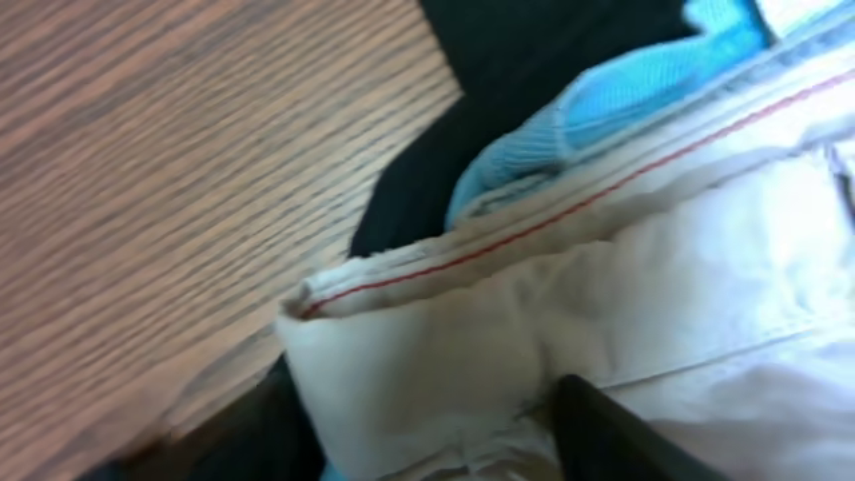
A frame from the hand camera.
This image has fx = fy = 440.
How big is the sideways gap from the hand to the black garment at (521, 44), and which way in centimeters?
right by 3 centimeters
Determine the left-right offset of the fabric at (655, 75) from the fingertips. [centimeters]
right by 6 centimeters
if the hand moves 2 centimeters straight ahead, does it still fall short of the fabric at (655, 75)
yep
